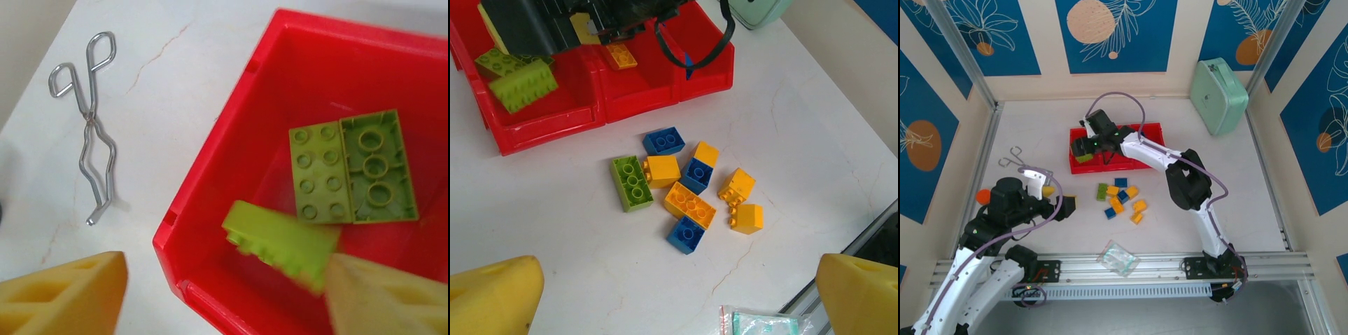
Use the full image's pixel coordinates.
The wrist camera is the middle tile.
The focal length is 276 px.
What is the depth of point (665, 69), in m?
0.394
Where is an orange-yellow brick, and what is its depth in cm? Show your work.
Position in the image: (662, 170)
Endpoints: (644, 173), (679, 169)
Size in pixels = √((679 - 644)² + (173 - 169)²) = 35 px
Real size ≈ 4.5 cm
Distance = focal length × real size / size in pixels = 276 × 4.5 / 35 = 35.5 cm
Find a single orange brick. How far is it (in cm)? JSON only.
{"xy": [621, 56], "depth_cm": 41.0}
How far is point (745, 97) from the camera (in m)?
0.523
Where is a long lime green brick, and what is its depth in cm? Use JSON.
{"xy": [632, 183], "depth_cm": 33.2}
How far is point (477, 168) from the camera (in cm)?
28.6
